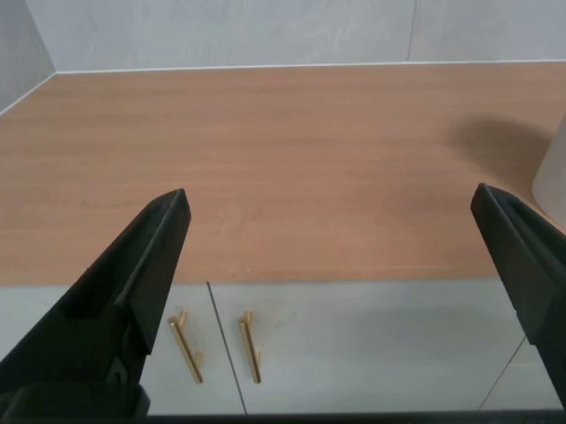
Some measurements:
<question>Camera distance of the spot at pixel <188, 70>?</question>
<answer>84 cm.</answer>
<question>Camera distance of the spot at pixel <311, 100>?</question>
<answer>69 cm.</answer>
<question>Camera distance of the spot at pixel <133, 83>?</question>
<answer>80 cm.</answer>
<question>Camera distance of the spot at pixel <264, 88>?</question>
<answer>74 cm.</answer>
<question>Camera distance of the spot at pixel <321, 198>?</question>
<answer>47 cm.</answer>
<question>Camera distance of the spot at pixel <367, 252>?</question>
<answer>40 cm.</answer>
